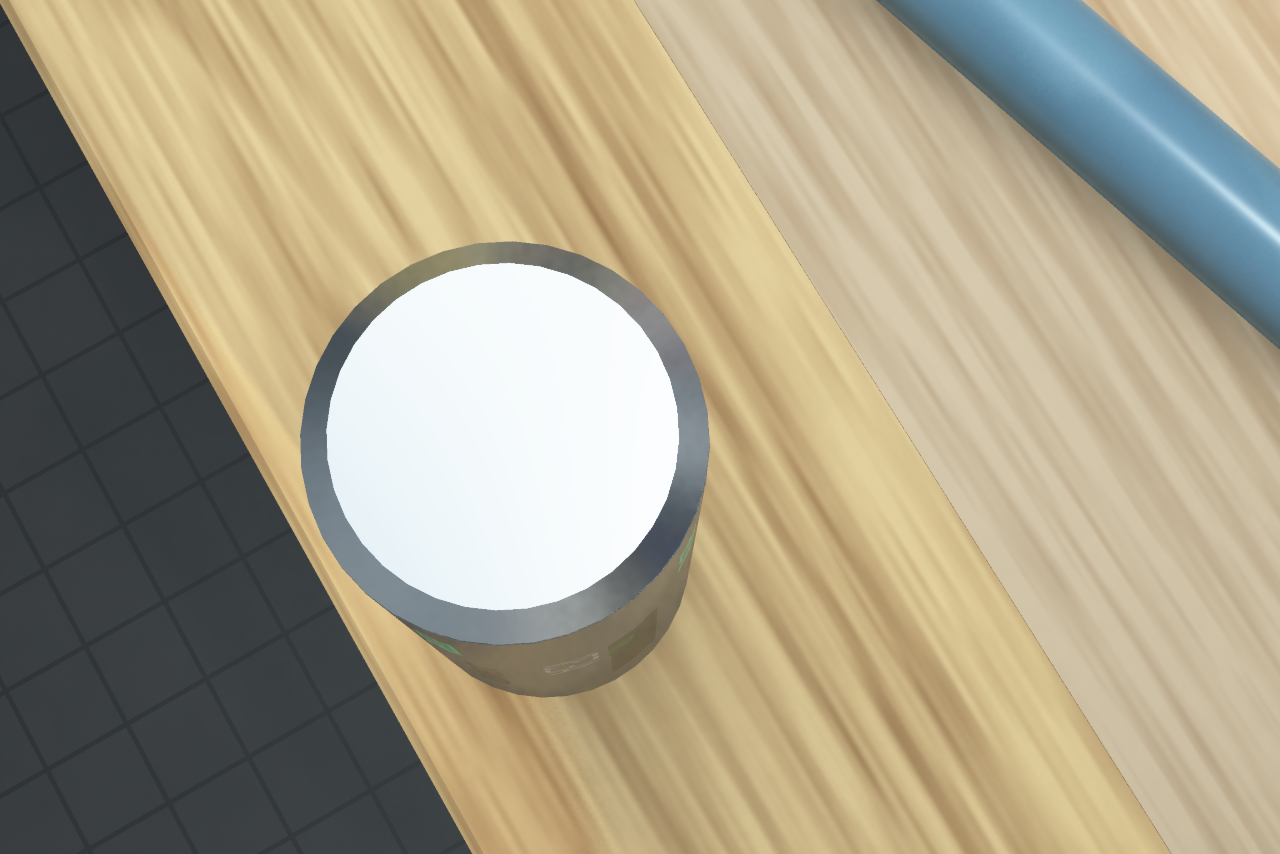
- Check: the can at x=512, y=462 nearer than 5 inches to camera?
- nope
- How far is the surface at x=566, y=570 from where the picture was taken?
- about 10.6 inches
- How much distance lies between the surface at x=410, y=499 and the can at x=512, y=462, point to point?
- about 0.5 inches
- Estimate depth: the surface at x=519, y=60.
- about 16.6 inches
- Along the viewing direction, how far away is the surface at x=410, y=499?
- about 10.6 inches
